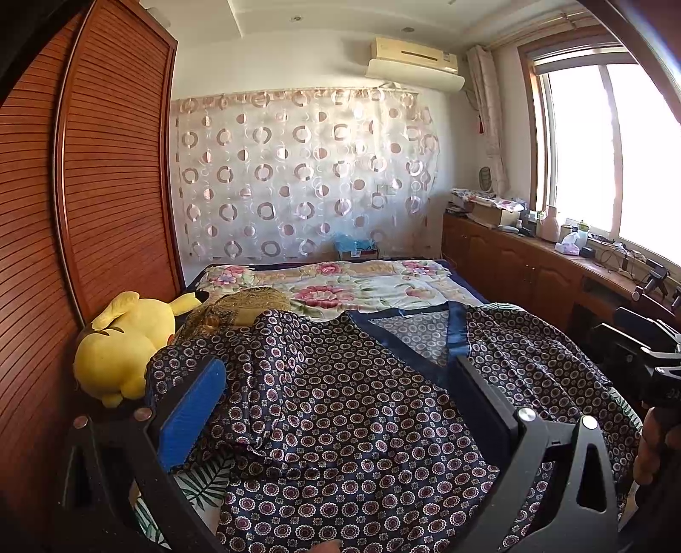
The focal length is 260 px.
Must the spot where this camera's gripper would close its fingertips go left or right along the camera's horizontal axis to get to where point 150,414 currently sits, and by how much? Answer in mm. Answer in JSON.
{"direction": "left", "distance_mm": 58}

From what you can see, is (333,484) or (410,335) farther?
(410,335)

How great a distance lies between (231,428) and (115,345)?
0.471 m

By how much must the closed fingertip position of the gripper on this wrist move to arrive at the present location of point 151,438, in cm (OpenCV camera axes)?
(-5.3, 1.0, -7.7)

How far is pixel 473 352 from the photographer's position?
366 mm

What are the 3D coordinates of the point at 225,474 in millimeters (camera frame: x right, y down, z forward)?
(-107, 188, 195)

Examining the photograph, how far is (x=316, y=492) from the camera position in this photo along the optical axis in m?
0.182

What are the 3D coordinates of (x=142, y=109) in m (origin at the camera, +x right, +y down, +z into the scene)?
(-0.772, -0.716, 0.662)

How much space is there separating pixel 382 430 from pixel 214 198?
2.098m

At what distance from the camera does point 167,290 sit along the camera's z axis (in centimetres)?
106.7

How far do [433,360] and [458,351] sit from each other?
0.153ft

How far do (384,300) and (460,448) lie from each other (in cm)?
95.2

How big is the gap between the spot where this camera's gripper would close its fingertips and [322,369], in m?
0.231

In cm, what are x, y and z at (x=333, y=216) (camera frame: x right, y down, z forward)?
(-0.4, -56.6, 209.4)

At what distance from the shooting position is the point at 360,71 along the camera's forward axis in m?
1.626

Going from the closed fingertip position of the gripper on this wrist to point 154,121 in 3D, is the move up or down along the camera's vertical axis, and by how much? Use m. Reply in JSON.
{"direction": "up", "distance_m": 0.759}

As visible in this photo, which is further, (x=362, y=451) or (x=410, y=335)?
(x=410, y=335)

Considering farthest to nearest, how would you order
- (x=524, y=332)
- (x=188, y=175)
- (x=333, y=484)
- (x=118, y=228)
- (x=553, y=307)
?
(x=188, y=175) → (x=553, y=307) → (x=118, y=228) → (x=524, y=332) → (x=333, y=484)

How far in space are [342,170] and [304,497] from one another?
210.1 centimetres

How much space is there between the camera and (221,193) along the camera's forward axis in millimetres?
1875

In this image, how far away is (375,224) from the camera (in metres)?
2.157

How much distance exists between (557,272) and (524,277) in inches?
11.14

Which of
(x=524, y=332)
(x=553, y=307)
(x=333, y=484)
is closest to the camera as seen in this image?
(x=333, y=484)

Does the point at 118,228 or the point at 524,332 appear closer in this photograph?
the point at 524,332

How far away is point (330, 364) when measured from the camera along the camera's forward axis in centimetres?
35.7

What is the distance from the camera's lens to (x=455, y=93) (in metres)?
1.758

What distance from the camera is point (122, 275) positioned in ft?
2.309
